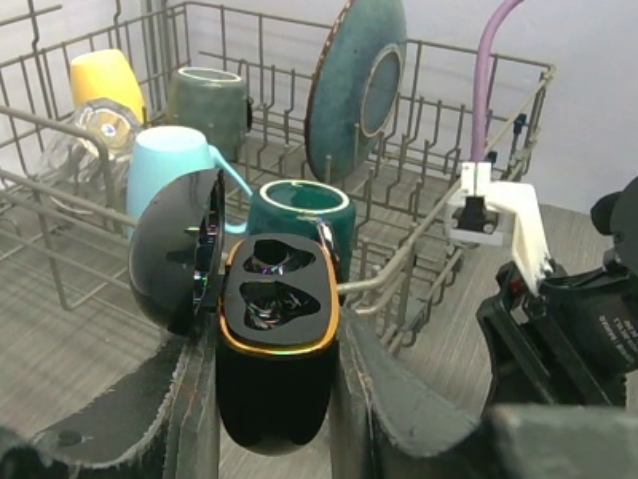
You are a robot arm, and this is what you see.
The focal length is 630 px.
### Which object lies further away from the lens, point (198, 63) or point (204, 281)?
I think point (198, 63).

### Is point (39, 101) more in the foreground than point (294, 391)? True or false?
False

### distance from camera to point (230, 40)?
Estimated at 876 millimeters.

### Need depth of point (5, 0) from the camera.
That's 662 millimeters.

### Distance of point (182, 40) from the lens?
Point (182, 40) sits about 906 millimeters away.

